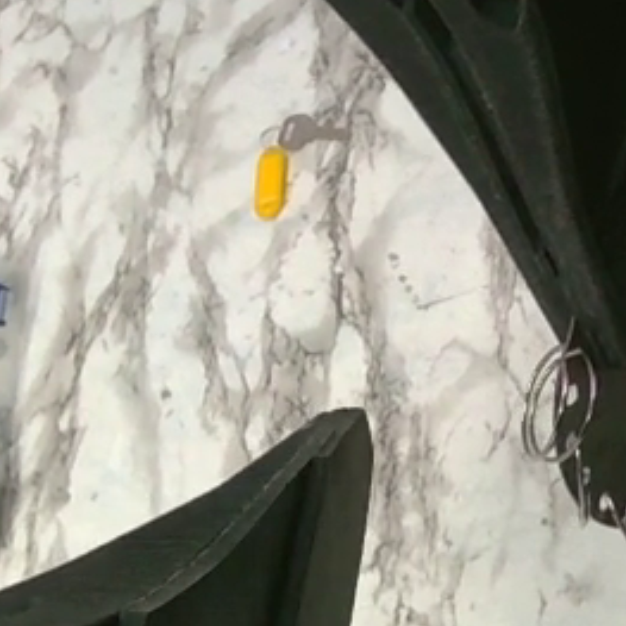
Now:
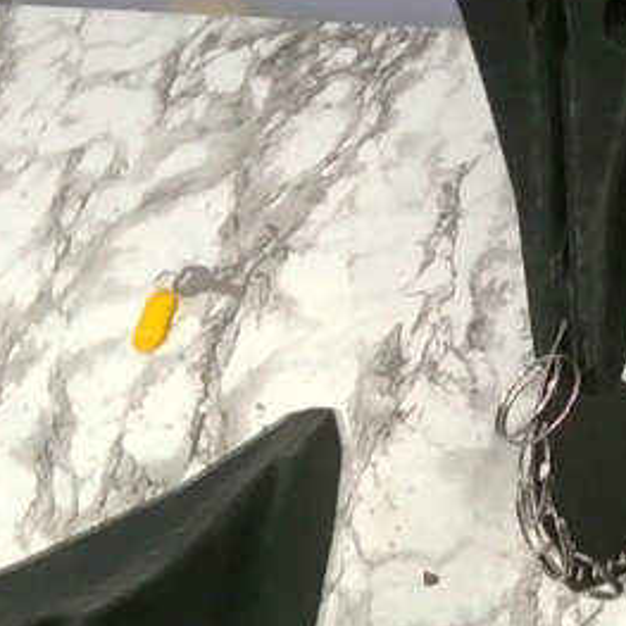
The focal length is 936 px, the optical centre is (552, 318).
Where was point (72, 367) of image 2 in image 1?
[206, 247]
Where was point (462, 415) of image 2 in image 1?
hidden
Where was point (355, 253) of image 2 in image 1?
hidden
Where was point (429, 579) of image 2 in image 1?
hidden
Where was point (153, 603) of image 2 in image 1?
on the gripper
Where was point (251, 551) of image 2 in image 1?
on the gripper
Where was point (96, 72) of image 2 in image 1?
out of view
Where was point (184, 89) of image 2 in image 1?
out of view
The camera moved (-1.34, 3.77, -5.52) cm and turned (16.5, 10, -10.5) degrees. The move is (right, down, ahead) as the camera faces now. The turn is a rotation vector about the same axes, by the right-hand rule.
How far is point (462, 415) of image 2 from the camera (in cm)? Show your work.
Same point in image 1: hidden, so can't triangulate
Depth ≈ 55.0 cm
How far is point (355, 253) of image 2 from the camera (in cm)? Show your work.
Same point in image 1: hidden, so can't triangulate
Depth ≈ 63.2 cm
